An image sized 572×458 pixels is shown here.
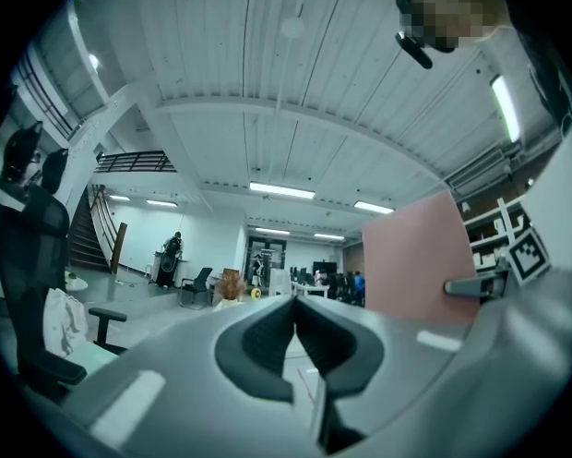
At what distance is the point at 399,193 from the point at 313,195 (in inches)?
85.25

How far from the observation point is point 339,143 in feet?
6.034

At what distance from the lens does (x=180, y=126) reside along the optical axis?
1.613 meters

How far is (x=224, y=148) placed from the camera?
6.847 ft

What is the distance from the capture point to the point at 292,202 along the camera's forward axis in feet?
10.940

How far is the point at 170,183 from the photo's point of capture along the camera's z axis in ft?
10.697

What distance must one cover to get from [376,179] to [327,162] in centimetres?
115.3

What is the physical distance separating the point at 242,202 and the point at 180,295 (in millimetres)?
2966

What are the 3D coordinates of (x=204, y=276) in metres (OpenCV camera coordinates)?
(-2.055, 1.197, 3.145)

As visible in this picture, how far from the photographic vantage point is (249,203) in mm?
3976

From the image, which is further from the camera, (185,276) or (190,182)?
(185,276)

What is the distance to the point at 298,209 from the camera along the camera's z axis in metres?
4.028

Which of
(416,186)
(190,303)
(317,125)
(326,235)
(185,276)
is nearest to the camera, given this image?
(317,125)

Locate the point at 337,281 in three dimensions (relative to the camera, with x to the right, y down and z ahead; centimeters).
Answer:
(142.9, 147.4, 363.8)

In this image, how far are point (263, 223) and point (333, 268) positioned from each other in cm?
332.8

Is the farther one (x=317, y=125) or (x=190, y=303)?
(x=190, y=303)

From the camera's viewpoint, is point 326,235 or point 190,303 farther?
point 326,235

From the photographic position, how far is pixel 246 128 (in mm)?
1739

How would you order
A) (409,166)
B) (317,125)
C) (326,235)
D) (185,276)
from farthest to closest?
(326,235) → (185,276) → (409,166) → (317,125)

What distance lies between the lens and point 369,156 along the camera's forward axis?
1947mm

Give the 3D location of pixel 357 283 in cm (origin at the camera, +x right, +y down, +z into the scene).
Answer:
(216.0, 165.5, 379.0)

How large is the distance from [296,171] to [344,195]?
1.342 metres

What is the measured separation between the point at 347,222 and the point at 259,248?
137.69 inches
